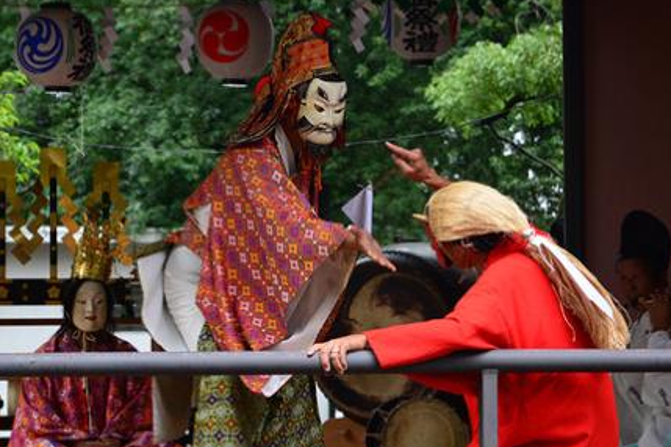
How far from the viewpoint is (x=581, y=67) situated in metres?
14.5

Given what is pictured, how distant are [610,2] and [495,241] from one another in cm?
635

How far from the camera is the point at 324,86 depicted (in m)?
9.17

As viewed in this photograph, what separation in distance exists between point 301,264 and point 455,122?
1617 centimetres

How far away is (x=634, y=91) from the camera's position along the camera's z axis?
45.2 feet

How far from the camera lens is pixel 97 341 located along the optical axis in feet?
40.2

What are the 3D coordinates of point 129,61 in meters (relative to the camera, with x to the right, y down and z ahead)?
(-2.16, -1.70, 28.86)

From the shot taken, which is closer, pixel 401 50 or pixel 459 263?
pixel 459 263

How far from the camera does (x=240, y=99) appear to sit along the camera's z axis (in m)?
28.8

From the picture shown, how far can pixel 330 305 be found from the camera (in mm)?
9135

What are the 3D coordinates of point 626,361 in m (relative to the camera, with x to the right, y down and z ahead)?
(0.76, 0.36, 7.18)

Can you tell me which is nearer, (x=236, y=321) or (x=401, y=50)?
(x=236, y=321)

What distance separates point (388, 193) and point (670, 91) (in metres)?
15.4

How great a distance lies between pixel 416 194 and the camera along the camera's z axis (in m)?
28.6

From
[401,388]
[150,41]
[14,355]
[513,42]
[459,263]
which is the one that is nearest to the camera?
[14,355]

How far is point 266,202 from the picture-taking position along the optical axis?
357 inches

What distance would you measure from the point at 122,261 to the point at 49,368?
6479 mm

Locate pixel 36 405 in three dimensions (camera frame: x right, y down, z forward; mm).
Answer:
(-1287, 785, 11865)

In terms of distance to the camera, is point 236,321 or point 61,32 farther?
point 61,32

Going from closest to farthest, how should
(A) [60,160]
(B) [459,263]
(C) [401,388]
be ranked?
(B) [459,263] → (C) [401,388] → (A) [60,160]

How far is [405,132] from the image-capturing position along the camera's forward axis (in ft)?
93.1

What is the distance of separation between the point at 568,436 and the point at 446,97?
16950 millimetres

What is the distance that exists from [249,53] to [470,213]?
6.36 meters
